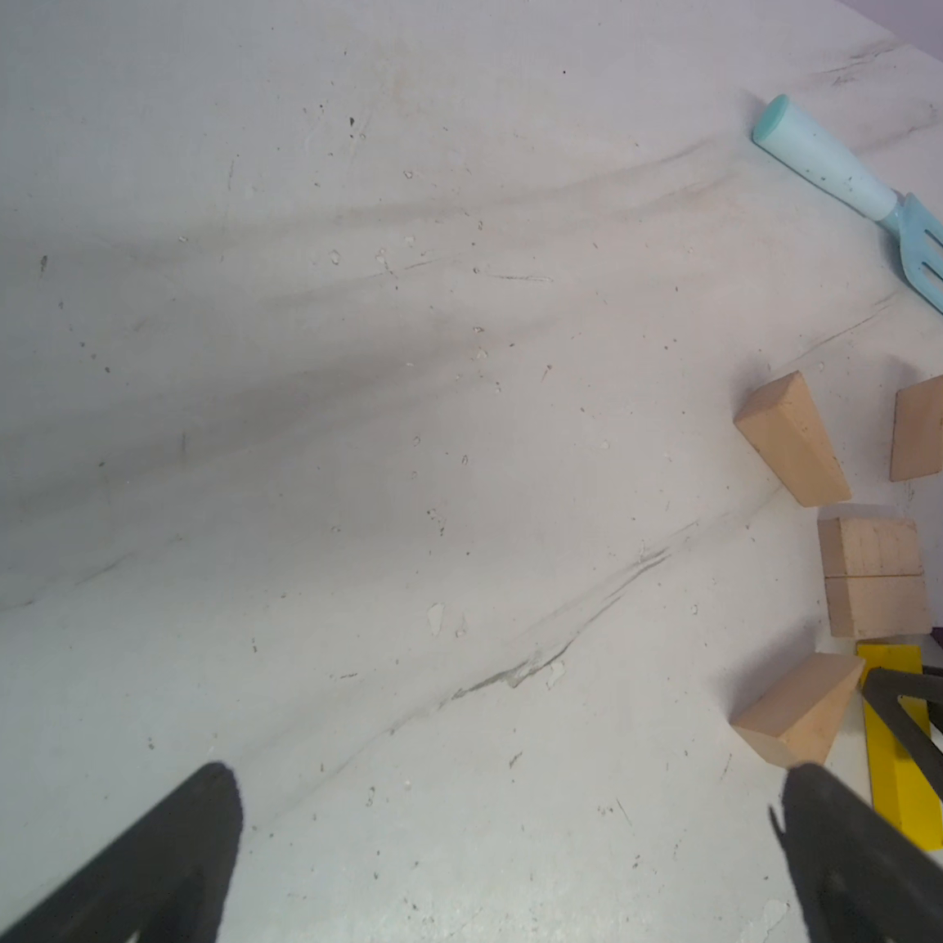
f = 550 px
- Which way, and how far, should the hand shift sideways to be centered on the light-blue toy rake?
A) right: 160 mm B) left: 160 mm
- A)
- Please tell me how far I should go up or down in the gripper's own frame to center on the light-blue toy rake.
A) up: 113 mm B) down: 113 mm
- A)
- Distance from the jaw tips to the light-blue toy rake along the approach axis?
A) 39 mm B) 156 mm C) 78 mm D) 313 mm
- D)
